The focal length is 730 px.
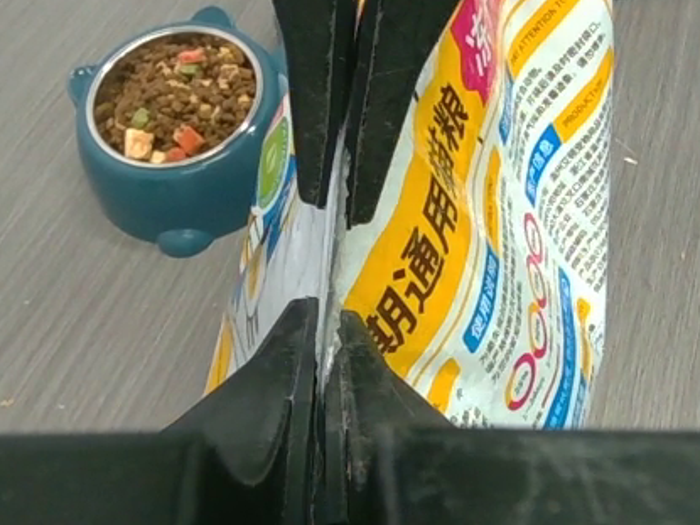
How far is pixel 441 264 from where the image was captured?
18.3cm

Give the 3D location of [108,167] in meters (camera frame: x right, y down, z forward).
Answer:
(-0.154, -0.060, 0.459)

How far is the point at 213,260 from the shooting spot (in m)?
0.48

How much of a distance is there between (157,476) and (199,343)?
1.376 ft

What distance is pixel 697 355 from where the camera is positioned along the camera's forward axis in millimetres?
392

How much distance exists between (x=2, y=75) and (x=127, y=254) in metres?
0.26

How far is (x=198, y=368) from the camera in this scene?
0.43 m

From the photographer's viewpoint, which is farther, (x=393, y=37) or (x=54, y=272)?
(x=54, y=272)

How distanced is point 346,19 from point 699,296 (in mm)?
364

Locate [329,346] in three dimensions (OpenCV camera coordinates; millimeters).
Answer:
(-3, 14, 119)

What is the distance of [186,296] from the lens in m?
0.46

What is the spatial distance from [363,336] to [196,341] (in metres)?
0.34

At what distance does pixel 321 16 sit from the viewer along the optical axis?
0.11 m

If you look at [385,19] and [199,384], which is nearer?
[385,19]

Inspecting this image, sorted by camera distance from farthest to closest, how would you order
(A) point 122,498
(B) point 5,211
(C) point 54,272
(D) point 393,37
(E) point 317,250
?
1. (B) point 5,211
2. (C) point 54,272
3. (E) point 317,250
4. (D) point 393,37
5. (A) point 122,498

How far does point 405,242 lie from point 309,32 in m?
0.07

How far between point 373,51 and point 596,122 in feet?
0.61

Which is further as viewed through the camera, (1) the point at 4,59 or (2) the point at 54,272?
(1) the point at 4,59

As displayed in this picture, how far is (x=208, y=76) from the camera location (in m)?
0.49

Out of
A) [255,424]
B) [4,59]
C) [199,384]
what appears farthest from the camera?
[4,59]

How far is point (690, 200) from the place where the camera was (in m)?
0.45

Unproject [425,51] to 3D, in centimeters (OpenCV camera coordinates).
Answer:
(1.1, -3.2, 10.9)

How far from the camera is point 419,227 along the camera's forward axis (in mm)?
177
